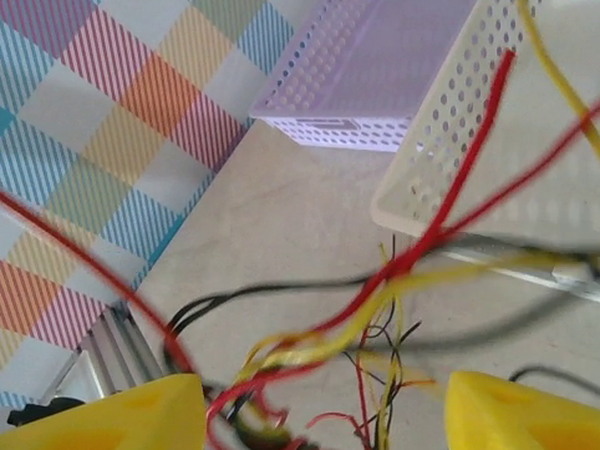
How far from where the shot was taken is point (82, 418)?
0.246ft

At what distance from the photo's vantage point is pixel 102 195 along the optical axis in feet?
2.32

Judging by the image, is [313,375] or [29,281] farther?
[29,281]

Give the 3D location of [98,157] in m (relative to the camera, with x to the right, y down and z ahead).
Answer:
(-0.281, -0.094, 0.688)

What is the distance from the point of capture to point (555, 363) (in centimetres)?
30.4

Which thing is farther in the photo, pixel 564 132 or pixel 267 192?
pixel 267 192

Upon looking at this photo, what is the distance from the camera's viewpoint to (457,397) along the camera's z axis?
0.274ft

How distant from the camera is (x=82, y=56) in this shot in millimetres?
638

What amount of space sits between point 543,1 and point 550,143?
15.3cm

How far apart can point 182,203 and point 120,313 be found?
0.19 m

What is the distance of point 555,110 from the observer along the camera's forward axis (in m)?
0.39

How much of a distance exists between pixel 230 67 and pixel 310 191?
29.9 cm

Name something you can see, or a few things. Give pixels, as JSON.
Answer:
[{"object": "cables", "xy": [359, 312]}]

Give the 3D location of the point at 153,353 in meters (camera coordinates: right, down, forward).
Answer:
(-0.182, 0.160, 0.617)

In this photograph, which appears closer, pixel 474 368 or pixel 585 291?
pixel 585 291

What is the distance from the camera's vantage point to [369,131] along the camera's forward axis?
465mm

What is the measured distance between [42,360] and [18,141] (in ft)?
1.07

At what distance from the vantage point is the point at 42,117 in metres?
0.64
